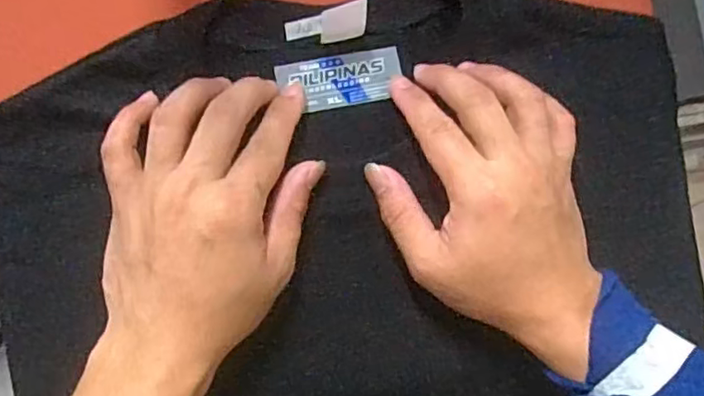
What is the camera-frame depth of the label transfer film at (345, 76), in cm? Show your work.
Opposite edges: (278, 85), (400, 64)
True size across the view ≈ 6.9 cm
Apparent size = √((400 − 278)² + (85 − 64)²) = 124 px
Focal length ≈ 620 px
Depth = focal length × true size / apparent size = 620 × 6.9 / 124 = 34.5 cm
